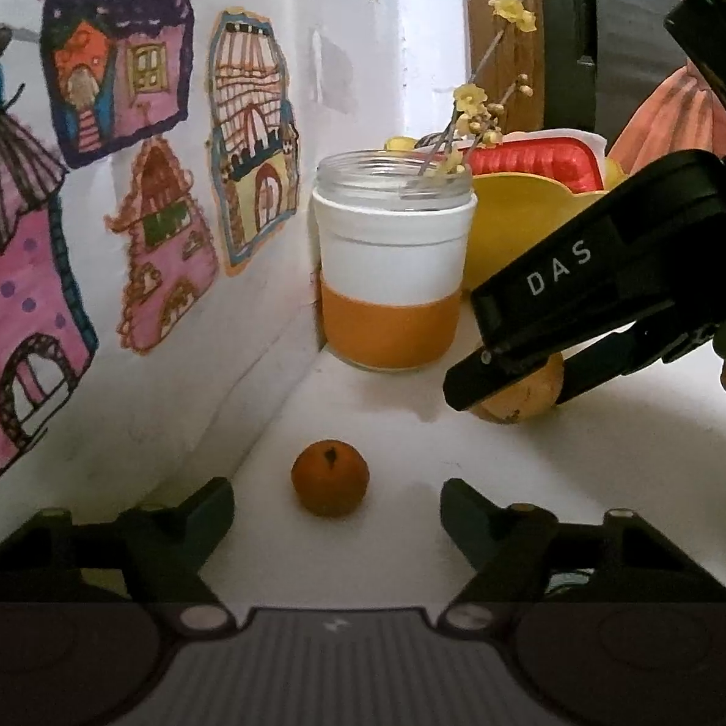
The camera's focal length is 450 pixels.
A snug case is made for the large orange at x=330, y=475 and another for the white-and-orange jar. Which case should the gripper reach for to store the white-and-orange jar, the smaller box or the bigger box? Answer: the bigger box
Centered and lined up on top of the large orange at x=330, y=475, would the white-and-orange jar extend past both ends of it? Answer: yes
